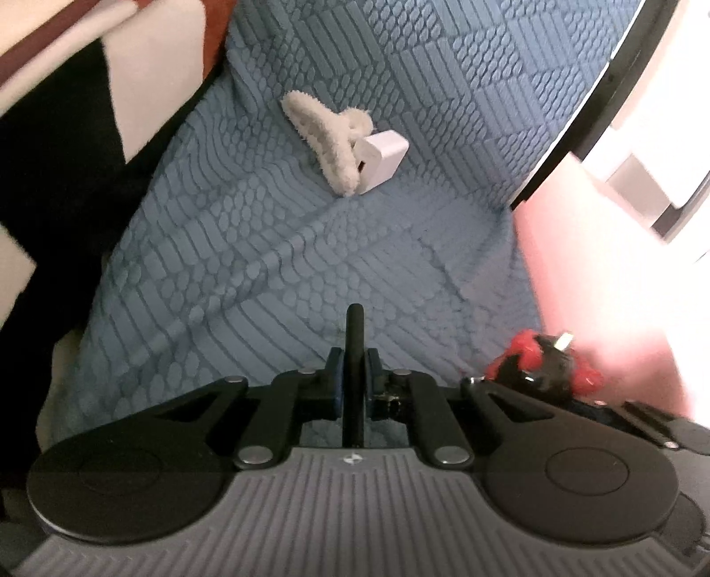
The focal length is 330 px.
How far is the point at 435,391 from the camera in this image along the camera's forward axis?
0.294 ft

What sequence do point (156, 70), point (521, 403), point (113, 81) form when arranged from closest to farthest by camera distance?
point (521, 403) → point (113, 81) → point (156, 70)

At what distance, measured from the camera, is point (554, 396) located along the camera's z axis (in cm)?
14.3

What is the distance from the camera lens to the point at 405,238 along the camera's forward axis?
286 millimetres

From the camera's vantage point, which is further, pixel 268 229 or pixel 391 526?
pixel 268 229

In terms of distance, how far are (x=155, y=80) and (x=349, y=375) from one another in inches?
8.64

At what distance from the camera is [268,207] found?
24.6cm

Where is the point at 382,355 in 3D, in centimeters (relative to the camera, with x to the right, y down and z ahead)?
(1.8, 4.9, 20.8)

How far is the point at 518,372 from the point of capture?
0.157 meters

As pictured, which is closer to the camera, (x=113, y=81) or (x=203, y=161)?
(x=113, y=81)

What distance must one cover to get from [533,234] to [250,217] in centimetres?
29.8

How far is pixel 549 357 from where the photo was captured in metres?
0.152

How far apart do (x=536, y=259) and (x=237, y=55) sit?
0.361 meters

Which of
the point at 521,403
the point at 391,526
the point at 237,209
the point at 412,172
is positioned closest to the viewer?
the point at 391,526

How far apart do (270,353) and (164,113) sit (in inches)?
7.48

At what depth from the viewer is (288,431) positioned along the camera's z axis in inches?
2.70

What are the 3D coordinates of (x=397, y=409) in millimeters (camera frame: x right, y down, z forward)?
(14, 41, 98)

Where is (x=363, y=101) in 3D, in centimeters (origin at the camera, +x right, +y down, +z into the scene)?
(0.9, -17.1, 28.9)

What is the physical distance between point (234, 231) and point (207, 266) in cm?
3.5

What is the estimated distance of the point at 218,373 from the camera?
0.538 feet

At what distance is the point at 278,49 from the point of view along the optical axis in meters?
0.241

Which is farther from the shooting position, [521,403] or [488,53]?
[488,53]

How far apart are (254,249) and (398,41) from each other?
0.736 ft
